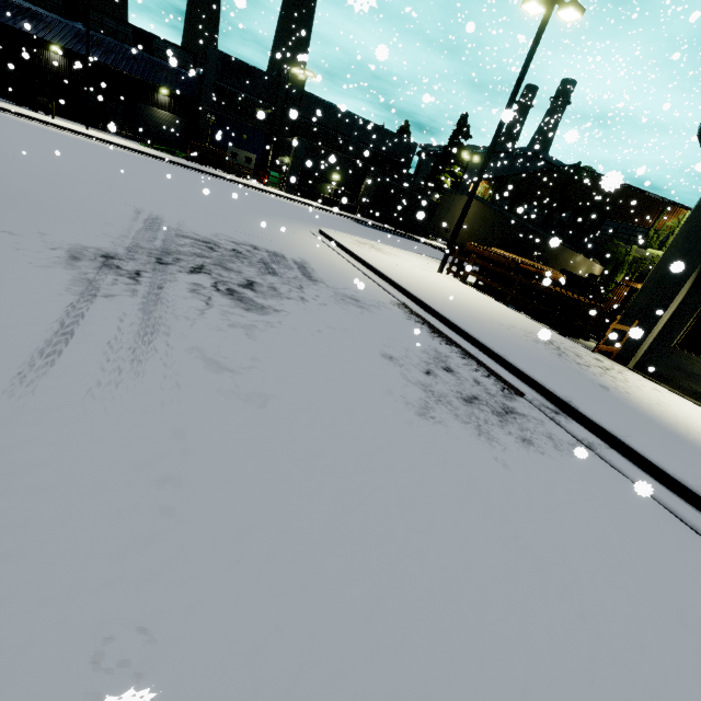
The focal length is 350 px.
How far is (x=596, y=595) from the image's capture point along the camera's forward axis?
107 inches

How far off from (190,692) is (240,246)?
9.25 m

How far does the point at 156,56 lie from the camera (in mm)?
39562

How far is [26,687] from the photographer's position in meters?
1.42

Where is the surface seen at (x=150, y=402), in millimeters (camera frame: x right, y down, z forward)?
(-1764, 459, 3094)

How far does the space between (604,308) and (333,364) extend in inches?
451

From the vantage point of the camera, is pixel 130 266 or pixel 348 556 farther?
pixel 130 266

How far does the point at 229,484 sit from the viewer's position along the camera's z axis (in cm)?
259

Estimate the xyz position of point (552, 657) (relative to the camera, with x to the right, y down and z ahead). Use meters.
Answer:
(1.26, 1.91, 2.18)

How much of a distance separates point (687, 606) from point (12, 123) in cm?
2937

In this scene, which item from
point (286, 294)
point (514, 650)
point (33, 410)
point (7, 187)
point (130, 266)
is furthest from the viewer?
point (7, 187)

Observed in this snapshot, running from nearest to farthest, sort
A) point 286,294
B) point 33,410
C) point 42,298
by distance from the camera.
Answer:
point 33,410 → point 42,298 → point 286,294

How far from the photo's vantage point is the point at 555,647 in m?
2.24

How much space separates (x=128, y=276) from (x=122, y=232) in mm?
2693

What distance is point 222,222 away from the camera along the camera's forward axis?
38.5 feet

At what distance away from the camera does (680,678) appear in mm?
2314

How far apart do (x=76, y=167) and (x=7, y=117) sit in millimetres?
13822

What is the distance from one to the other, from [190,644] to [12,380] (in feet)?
8.35

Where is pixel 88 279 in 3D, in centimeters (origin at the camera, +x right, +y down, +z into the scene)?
(-363, -98, 485)

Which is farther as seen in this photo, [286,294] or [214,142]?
[214,142]

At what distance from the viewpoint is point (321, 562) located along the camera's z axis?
227 cm

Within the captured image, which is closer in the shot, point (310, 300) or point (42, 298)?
point (42, 298)

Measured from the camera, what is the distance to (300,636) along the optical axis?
186cm
